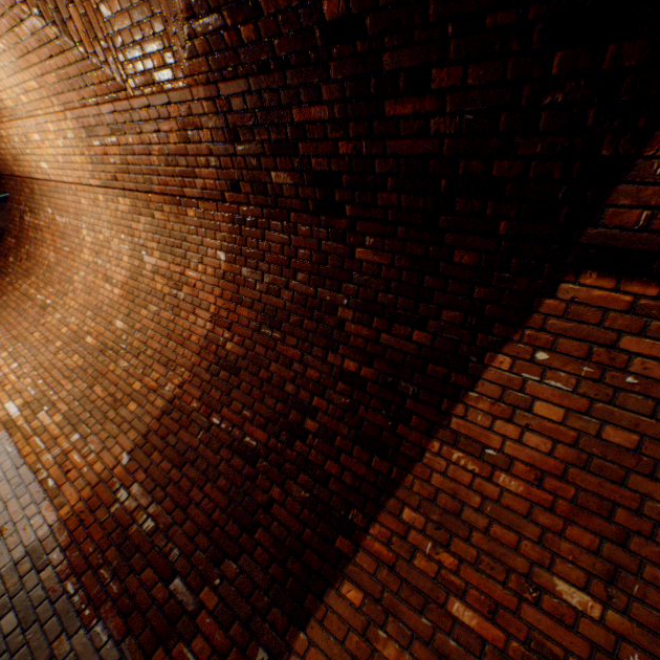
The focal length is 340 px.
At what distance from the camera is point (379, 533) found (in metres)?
2.16

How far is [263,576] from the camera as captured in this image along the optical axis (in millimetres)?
2233

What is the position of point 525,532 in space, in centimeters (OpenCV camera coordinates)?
(107, 111, 185)

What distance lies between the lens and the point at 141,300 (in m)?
4.25

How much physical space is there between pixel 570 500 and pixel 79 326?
5797 millimetres

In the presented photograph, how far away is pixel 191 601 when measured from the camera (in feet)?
7.28

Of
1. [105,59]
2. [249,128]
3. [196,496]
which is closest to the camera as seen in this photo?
[249,128]

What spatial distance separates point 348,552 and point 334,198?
2.30 meters

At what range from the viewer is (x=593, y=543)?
67.1 inches

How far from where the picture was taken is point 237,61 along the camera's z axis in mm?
2156

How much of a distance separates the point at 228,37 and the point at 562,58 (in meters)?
1.88

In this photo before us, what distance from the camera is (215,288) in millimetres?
3478

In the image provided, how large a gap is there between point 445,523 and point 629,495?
93 cm

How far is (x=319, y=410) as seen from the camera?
265 cm

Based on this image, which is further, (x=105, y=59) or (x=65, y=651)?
(x=105, y=59)

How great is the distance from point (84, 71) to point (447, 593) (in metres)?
5.09

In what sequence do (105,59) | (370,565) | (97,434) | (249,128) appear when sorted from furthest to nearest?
(97,434)
(105,59)
(249,128)
(370,565)

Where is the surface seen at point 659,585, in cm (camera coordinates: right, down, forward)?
(153, 118, 156)

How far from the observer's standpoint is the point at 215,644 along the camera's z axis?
6.67ft

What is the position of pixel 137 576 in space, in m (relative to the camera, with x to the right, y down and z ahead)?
(-1.37, 1.76, 2.39)

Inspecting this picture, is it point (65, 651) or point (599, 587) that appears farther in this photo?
point (65, 651)

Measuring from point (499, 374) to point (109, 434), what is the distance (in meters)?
3.62
